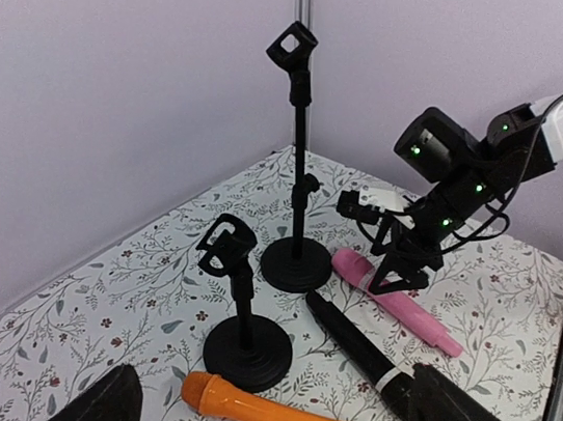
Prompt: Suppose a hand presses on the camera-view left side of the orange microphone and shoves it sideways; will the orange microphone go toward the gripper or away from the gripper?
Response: Toward the gripper

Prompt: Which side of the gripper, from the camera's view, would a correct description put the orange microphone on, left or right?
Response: Left

